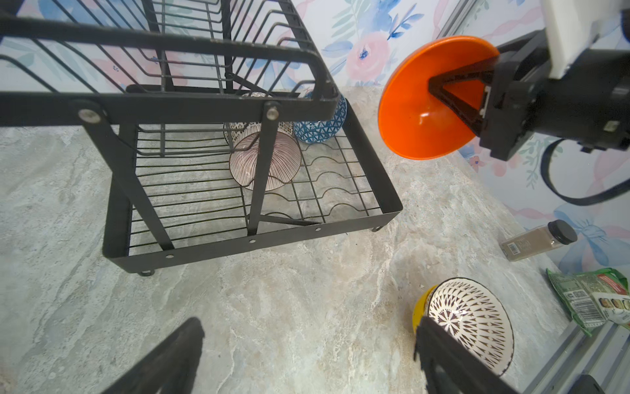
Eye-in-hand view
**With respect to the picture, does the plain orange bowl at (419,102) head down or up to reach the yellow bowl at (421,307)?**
Down

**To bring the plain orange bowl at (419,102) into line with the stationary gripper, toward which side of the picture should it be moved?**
Left

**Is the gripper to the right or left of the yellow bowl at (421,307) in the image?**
Left

